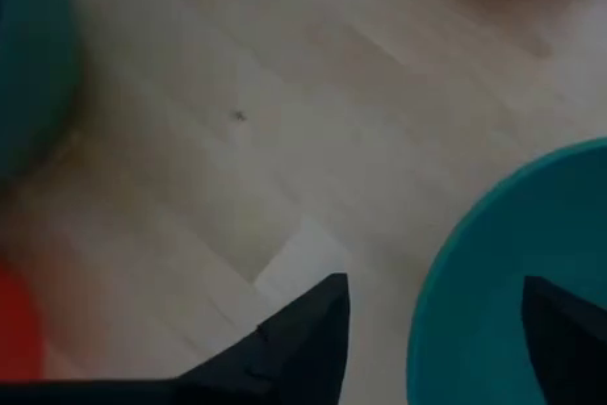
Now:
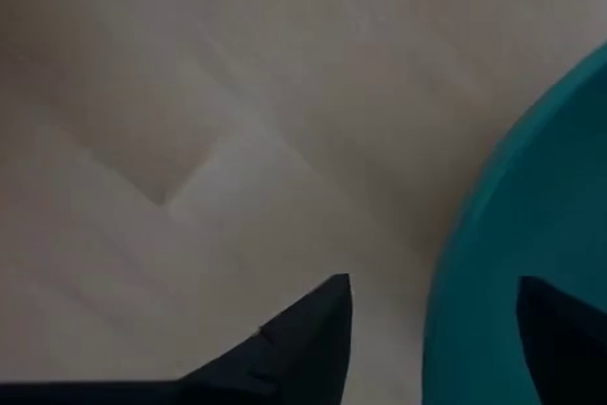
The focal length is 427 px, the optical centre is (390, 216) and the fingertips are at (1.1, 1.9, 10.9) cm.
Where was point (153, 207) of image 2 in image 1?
[245, 282]
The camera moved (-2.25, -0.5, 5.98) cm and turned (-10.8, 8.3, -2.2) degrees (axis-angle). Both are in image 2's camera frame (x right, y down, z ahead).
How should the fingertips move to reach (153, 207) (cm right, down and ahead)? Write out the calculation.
Same point in image 1: (245, 282)
Lens distortion: small, but the parallax is too slight for a reliable depth
Depth by eye ≈ 13.7 cm
Right of the camera = (x - centre x) · depth / focal length = (153 - 390) · 13.7 / 427 = -7.6 cm
Down from the camera = (y - centre y) · depth / focal length = (207 - 216) · 13.7 / 427 = -0.3 cm
From the fingertips = (right, down, depth) - fingertips = (-7.6, -0.3, 13.7) - (1.1, 1.9, 10.9) = (-8.7, -2.2, 2.8) cm
Between the fingers? no
